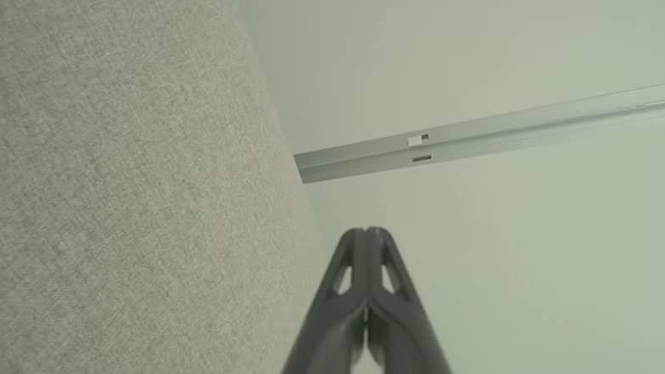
What's nearer the camera in this picture, the spot at pixel x=619, y=61 or the spot at pixel x=454, y=163?
(1) the spot at pixel x=619, y=61 (2) the spot at pixel x=454, y=163

(1)

farther from camera: the spot at pixel x=613, y=250 or the spot at pixel x=261, y=203?
(1) the spot at pixel x=613, y=250 (2) the spot at pixel x=261, y=203

(1)

Of the spot at pixel x=169, y=322 and the spot at pixel x=35, y=79, which sits deeper in the scene?
(1) the spot at pixel x=35, y=79 (2) the spot at pixel x=169, y=322

(2)

What depth does the camera see the spot at pixel x=633, y=11 at?
(1) 0.545 m (2) 1.139 m (3) 0.260 m (4) 0.125 m

(1)

For the log: distance between the spot at pixel x=633, y=11 and the spot at pixel x=613, y=250?
(1) 1.545 m (2) 0.422 m (3) 0.807 m (4) 0.220 m

(2)

Measure how far the spot at pixel x=35, y=79 and the spot at pixel x=261, y=203 are from each other.
(1) 0.183 m (2) 0.320 m (3) 0.558 m

(1)

